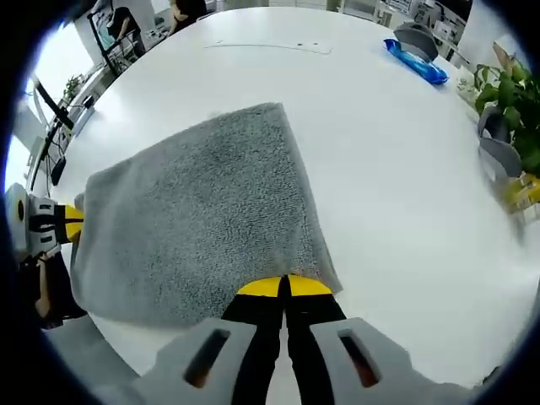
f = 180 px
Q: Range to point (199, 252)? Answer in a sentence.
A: Measured from the camera, point (199, 252) is 11.5 centimetres away.
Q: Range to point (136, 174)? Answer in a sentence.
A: Measured from the camera, point (136, 174) is 14.1 centimetres away.
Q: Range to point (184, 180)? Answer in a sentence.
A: Measured from the camera, point (184, 180) is 13.1 centimetres away.
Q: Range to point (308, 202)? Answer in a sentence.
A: Measured from the camera, point (308, 202) is 12.4 centimetres away.
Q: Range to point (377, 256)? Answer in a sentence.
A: Measured from the camera, point (377, 256) is 12.4 centimetres away.
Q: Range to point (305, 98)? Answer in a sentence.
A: Measured from the camera, point (305, 98) is 18.5 centimetres away.
